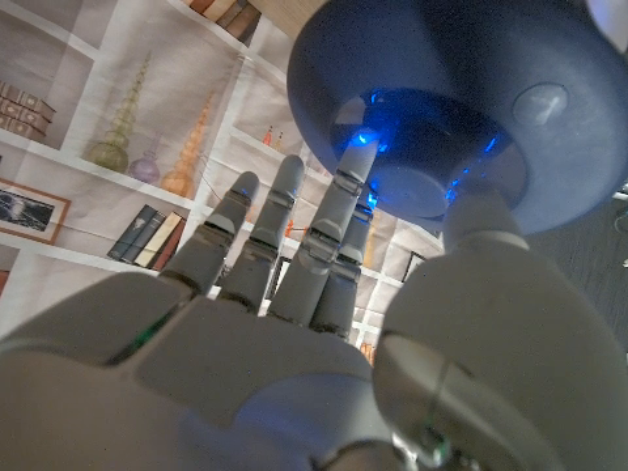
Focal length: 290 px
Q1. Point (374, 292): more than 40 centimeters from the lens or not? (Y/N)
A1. Y

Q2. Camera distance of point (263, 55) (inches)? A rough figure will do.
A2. Close to 25 inches.

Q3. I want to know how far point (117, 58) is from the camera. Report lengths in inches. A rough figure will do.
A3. About 20 inches from the camera.

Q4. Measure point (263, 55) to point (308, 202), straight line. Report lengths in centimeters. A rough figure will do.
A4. About 30 centimeters, straight-line.

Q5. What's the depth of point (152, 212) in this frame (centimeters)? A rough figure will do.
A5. The camera is 55 centimeters from point (152, 212).

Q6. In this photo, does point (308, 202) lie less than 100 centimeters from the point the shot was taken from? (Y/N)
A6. Y

